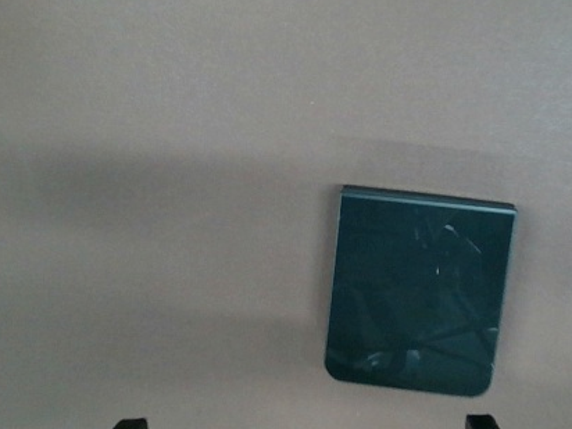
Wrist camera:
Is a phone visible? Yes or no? Yes.
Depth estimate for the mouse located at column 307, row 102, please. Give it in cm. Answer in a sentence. I'd need a view that shows the mouse, and this one doesn't.
